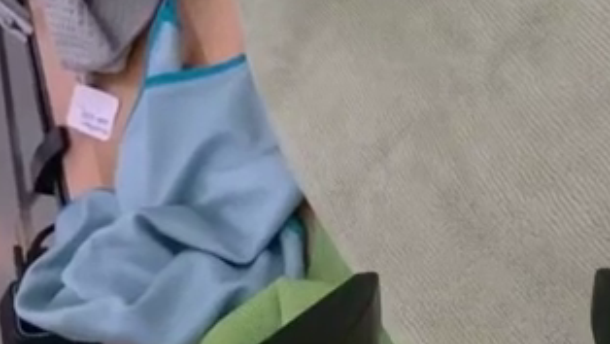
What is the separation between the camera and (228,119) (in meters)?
0.394

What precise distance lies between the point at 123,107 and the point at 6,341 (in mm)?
180

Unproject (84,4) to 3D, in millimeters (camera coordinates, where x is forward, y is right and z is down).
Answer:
(511, -161, -125)

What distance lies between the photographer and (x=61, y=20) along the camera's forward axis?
522 millimetres

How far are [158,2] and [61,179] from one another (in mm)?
179

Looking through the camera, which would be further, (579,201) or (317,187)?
(317,187)

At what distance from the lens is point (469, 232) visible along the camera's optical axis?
9.58 inches

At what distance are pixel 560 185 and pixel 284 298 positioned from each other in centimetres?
14.0

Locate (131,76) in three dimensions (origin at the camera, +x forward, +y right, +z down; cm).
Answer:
(50.9, -12.8, -7.2)

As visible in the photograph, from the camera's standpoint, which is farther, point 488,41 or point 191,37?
point 191,37

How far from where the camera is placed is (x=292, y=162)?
0.320 meters

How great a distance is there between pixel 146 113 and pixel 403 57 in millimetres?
204

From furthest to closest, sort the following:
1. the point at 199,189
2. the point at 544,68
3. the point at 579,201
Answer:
the point at 199,189 → the point at 544,68 → the point at 579,201

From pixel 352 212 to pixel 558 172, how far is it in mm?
99

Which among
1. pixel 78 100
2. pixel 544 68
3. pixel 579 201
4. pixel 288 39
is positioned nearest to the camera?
pixel 579 201

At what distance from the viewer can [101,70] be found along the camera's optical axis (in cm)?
51.7

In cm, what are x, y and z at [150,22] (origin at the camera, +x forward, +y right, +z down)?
(50.3, -11.2, -11.2)

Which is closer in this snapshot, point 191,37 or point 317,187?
point 317,187

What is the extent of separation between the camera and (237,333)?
322 mm

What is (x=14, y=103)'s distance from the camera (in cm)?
285.8

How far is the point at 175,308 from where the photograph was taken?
0.340 m

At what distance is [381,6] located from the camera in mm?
299

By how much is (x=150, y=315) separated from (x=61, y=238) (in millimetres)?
172
